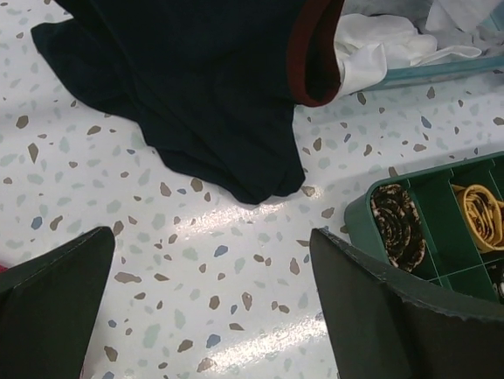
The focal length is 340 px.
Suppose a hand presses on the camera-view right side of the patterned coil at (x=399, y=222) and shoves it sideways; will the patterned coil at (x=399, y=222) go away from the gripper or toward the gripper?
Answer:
Toward the gripper
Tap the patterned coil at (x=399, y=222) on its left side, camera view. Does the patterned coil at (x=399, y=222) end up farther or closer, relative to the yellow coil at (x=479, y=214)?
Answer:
Closer
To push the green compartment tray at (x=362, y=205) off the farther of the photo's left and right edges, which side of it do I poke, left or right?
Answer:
Right
